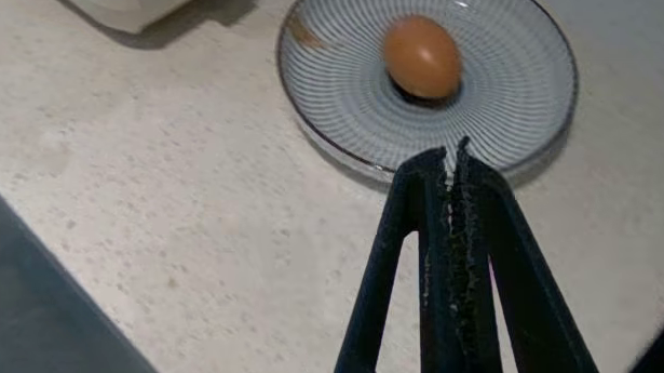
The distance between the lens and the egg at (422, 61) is 39 centimetres.
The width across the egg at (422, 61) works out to 4 centimetres.
